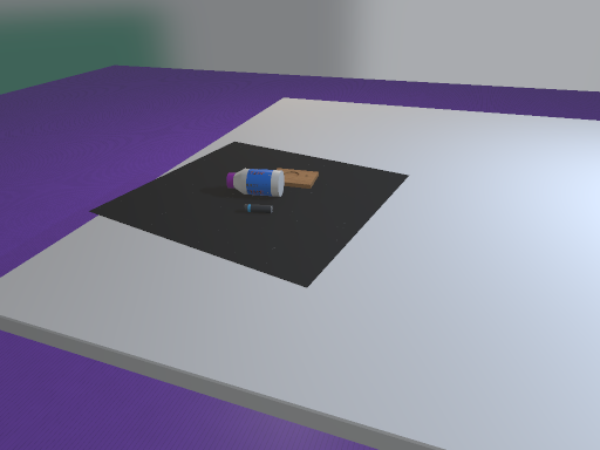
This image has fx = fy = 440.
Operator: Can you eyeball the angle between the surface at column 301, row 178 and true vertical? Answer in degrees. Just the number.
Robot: 87
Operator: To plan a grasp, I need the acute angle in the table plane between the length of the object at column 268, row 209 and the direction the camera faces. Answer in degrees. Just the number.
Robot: 82
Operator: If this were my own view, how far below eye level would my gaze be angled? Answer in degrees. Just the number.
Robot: 30
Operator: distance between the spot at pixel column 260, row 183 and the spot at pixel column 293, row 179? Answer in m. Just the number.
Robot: 0.10
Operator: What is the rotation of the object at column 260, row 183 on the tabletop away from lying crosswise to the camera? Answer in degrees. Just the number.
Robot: 11
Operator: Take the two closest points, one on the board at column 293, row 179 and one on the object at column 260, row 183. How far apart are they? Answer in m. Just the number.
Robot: 0.02
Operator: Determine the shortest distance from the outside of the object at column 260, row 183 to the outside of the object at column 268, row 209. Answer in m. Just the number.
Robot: 0.04
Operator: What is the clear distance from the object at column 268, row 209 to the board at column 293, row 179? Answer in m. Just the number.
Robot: 0.11
